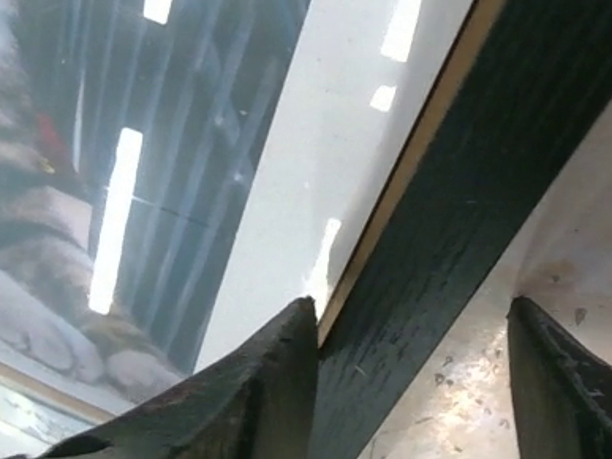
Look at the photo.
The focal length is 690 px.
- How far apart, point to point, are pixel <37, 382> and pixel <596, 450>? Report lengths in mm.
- Just about 205 millimeters.
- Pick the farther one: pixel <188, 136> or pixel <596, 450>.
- Pixel <188, 136>.
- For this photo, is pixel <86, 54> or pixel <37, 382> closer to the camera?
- Pixel <86, 54> is closer.
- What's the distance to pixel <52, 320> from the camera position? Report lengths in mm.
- Pixel <52, 320> sits about 211 millimeters away.
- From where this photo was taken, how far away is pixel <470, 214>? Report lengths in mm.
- Approximately 129 millimeters.
